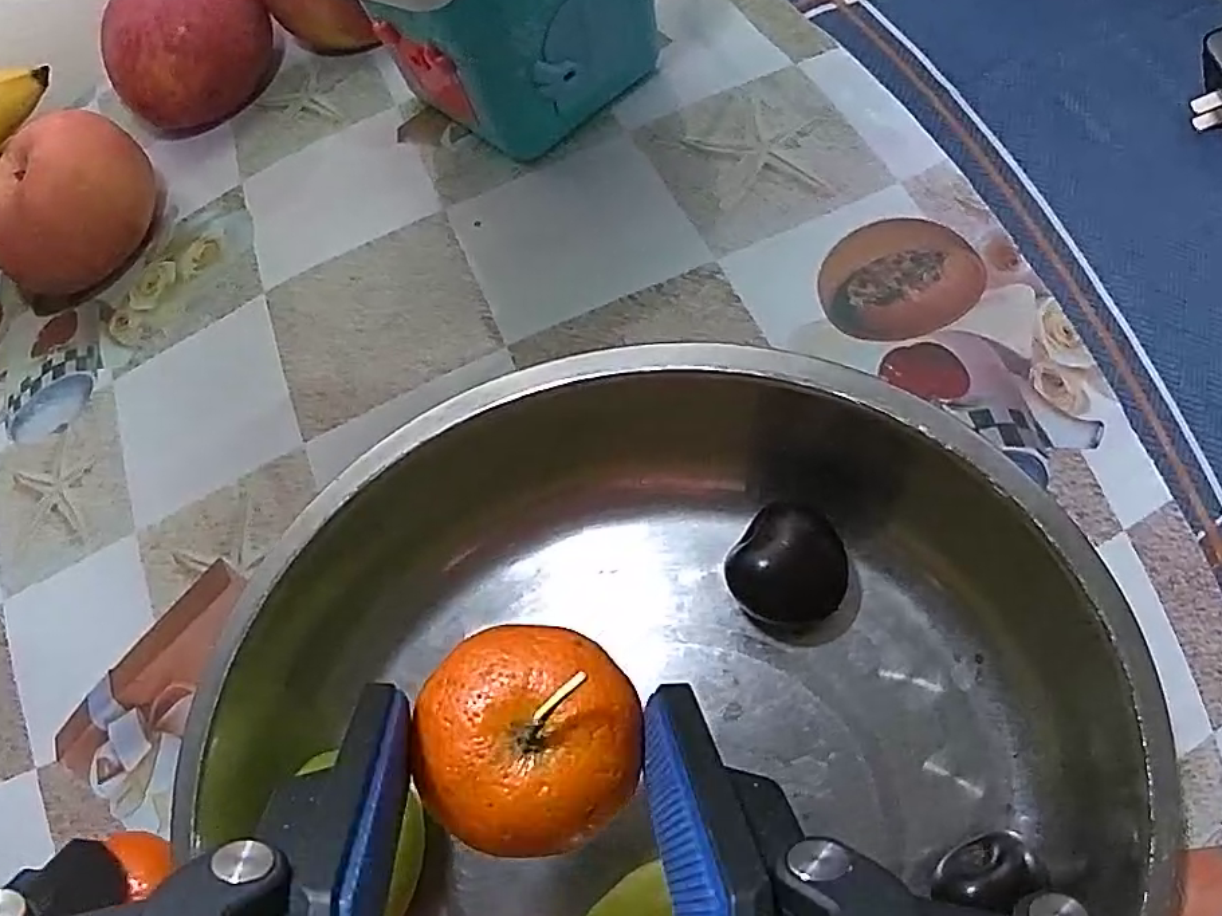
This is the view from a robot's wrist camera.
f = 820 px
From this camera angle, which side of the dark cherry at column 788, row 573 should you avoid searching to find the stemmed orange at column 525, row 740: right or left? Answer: right
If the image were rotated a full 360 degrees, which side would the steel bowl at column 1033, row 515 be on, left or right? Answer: right
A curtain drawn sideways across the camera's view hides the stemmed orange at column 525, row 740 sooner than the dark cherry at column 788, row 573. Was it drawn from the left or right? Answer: left
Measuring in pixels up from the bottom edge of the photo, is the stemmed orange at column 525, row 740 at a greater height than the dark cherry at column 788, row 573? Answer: no
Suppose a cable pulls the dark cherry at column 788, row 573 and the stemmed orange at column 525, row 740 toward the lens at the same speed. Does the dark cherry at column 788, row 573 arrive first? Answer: no
